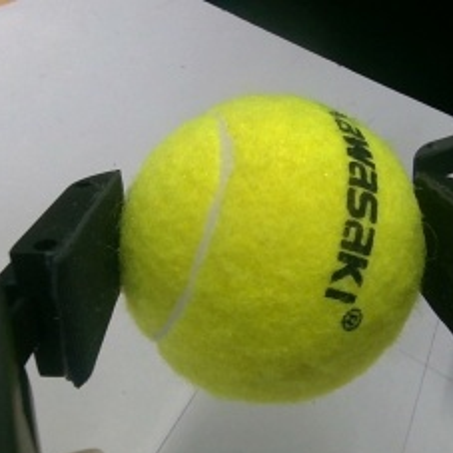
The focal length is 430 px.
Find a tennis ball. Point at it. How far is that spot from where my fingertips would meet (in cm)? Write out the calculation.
Where the fingertips would meet: at (258, 220), depth ≈ 10.8 cm
Tennis ball: at (272, 244), depth ≈ 6.5 cm
Ahead = object depth − fingertip depth = 6.5 − 10.8 = -4.3 cm
Right of the fingertips ≈ 0.0 cm
Down from the fingertips ≈ 0.5 cm
Total distance = √(ahead² + right² + down²) = √((-4.3)² + 0.0² + 0.5²) = 4.3 cm
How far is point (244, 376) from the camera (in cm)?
7.2
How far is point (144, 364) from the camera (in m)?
0.193
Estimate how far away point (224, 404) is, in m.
0.190
